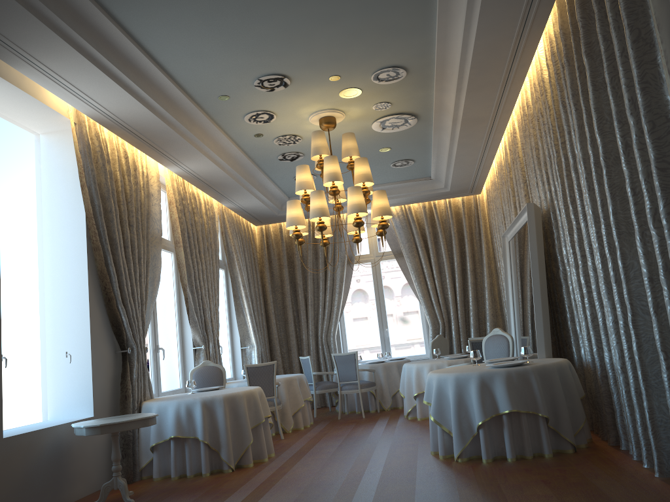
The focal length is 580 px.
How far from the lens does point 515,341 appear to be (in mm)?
8616

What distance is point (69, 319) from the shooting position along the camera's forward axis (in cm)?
644

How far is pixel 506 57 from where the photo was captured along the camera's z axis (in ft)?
20.4

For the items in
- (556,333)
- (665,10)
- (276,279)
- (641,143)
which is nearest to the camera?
(665,10)

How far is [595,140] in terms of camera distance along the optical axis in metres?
5.01

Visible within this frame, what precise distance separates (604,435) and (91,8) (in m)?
6.22

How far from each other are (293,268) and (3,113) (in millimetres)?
7419

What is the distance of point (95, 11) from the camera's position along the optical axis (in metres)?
4.98

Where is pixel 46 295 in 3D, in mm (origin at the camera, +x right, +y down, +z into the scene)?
(-3240, 504, 6523)

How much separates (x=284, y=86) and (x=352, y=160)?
1431 mm

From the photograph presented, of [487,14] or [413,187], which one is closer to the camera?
[487,14]

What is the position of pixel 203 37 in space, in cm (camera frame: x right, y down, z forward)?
(-129, -208, 566)

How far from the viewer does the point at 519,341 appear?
8.34 m

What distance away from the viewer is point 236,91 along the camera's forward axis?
6876 millimetres

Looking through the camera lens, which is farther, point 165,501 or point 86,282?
point 86,282

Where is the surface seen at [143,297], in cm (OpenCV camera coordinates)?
(-240, 59, 728)

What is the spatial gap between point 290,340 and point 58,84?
25.4 feet

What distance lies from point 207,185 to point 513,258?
4973 mm

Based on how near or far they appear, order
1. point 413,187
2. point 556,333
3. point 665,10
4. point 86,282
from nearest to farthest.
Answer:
point 665,10, point 86,282, point 556,333, point 413,187

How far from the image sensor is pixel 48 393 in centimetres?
635

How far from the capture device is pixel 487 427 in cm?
551

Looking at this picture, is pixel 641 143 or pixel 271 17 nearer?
pixel 641 143

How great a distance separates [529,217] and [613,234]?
7.10 ft
